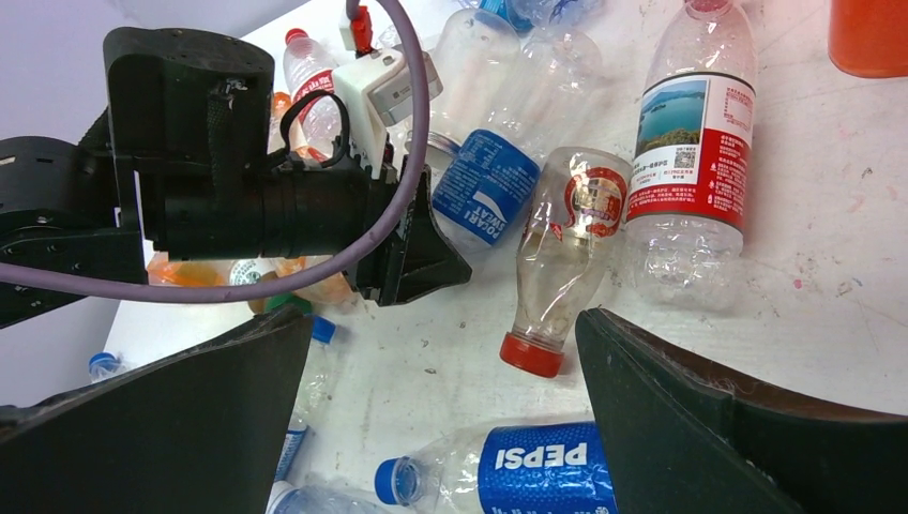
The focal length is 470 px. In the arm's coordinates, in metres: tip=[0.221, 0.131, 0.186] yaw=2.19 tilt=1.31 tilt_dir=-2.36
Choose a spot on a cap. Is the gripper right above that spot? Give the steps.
Cap: at (540, 361)
Where the gripper would land: (603, 380)
Offset right in the picture: about -0.030 m
Offset up in the picture: about 0.010 m
Picture right, in the arm's axes = (cos(yaw), sin(yaw)) = (cos(2.19), sin(2.19)) = (-0.580, 0.814)
Picture up, in the arm's axes = (-sin(yaw), cos(yaw)) = (-0.814, -0.580)
Move = offset right * picture right + offset up * picture up = -0.030 * (-0.580, 0.814) + 0.010 * (-0.814, -0.580) = (0.009, -0.030) m
Target = tip + move = (0.221, 0.131) + (0.009, -0.030) = (0.230, 0.101) m
Length of the move = sqrt(0.009^2 + (-0.030)^2) = 0.031 m
Lined up (within 0.02 m)? 0.031 >= 0.02, so no
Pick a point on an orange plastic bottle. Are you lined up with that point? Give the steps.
Orange plastic bottle: at (875, 32)
Where the gripper would land: (603, 380)
Offset right in the picture: about 0.179 m
Offset up in the picture: about 0.172 m
Picture right, in the arm's axes = (cos(yaw), sin(yaw)) = (cos(2.19), sin(2.19)) = (-0.580, 0.814)
Picture up, in the arm's axes = (-sin(yaw), cos(yaw)) = (-0.814, -0.580)
Move = offset right * picture right + offset up * picture up = 0.179 * (-0.580, 0.814) + 0.172 * (-0.814, -0.580) = (-0.244, 0.046) m
Target = tip + move = (0.221, 0.131) + (-0.244, 0.046) = (-0.023, 0.177) m
Length of the move = sqrt((-0.244)^2 + 0.046^2) = 0.248 m
Lined up (within 0.02 m)? 0.248 >= 0.02, so no
